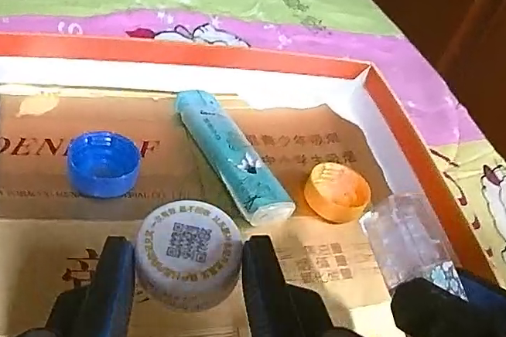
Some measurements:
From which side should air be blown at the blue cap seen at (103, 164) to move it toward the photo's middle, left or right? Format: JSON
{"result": "left"}
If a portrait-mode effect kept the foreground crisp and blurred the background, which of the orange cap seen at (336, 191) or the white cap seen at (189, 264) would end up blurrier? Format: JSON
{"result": "the orange cap"}
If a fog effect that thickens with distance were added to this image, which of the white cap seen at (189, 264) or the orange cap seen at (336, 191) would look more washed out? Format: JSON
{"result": "the orange cap"}
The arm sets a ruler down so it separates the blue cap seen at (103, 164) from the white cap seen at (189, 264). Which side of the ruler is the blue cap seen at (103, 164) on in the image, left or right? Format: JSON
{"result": "left"}
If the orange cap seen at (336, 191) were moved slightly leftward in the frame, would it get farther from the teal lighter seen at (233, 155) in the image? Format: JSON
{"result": "no"}
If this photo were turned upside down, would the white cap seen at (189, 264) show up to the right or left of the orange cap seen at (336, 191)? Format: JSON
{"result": "right"}
